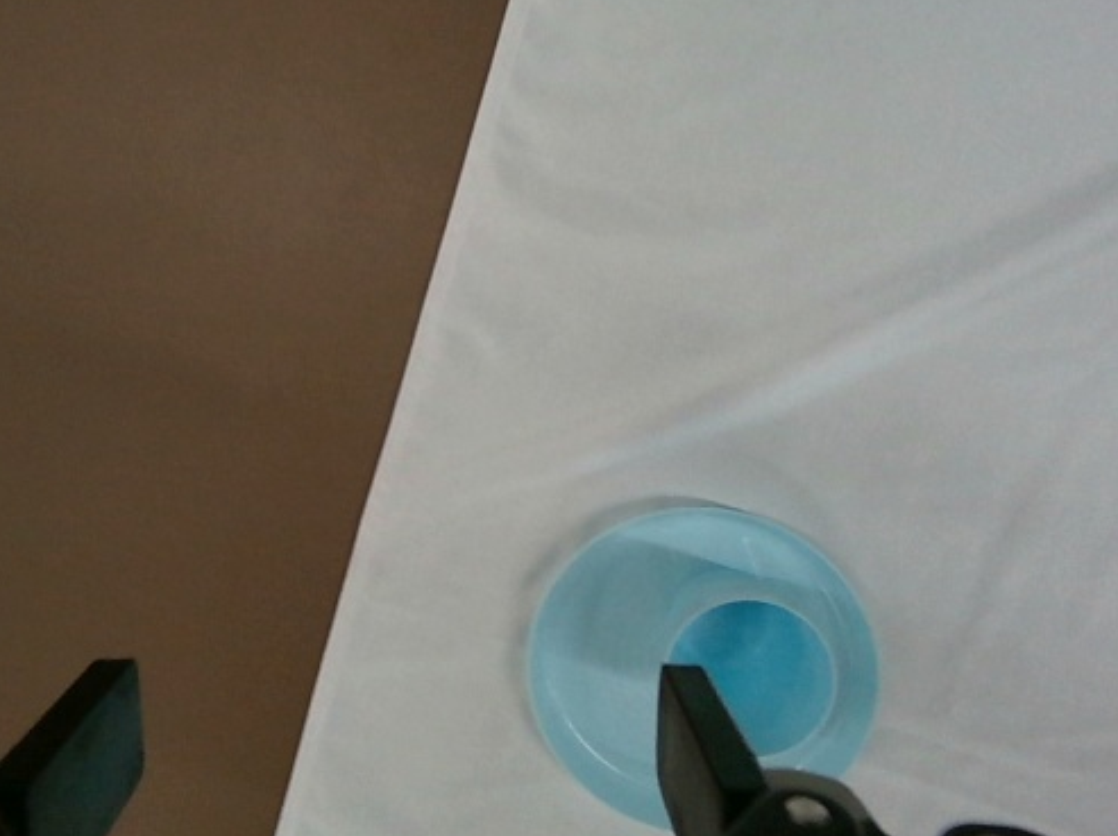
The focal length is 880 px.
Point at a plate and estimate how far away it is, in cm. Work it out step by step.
Location: (595, 646)
Endpoints: (532, 710), (861, 607)
Size in pixels = sqrt((861 - 532)^2 + (710 - 607)^2) = 345 px
Physical size: about 18.4 cm
Depth = focal length * physical size / size in pixels = 880 * 18.4 / 345 = 46.9 cm
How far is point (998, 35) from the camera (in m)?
0.429
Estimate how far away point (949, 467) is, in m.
0.450
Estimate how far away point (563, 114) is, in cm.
46.7
